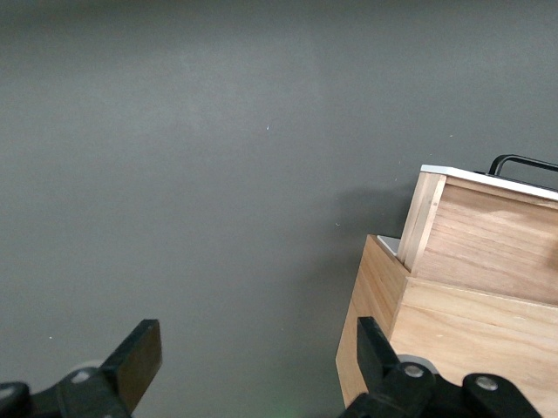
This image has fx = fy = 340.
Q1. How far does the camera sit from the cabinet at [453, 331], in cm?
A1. 39.4cm, roughly.

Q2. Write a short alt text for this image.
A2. A robot gripper's black fingers in front of a light wooden box-like object on a plain grey surface.

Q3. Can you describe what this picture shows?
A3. Two black gripper fingers reach in from the bottom edge, and on the right is a light wooden piece with a white top and a black handle, set against a mostly empty grey surface.

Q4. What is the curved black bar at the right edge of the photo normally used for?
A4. It looks like a handle, which is normally used for gripping something to pull or lift it.

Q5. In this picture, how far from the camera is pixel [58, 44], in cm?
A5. I'd say 54.4cm.

